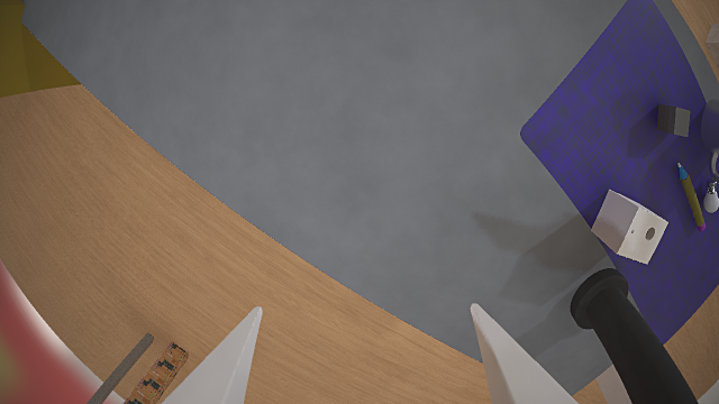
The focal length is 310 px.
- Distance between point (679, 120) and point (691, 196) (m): 0.126 meters
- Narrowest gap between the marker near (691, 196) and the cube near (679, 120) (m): 0.039 meters
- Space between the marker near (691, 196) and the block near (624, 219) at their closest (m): 0.078 meters
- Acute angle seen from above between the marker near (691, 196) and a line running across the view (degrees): 38 degrees
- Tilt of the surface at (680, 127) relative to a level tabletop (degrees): 1 degree
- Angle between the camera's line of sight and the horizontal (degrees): 68 degrees
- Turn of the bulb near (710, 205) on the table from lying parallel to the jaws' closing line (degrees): 64 degrees
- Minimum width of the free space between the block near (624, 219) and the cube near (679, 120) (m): 0.092 meters
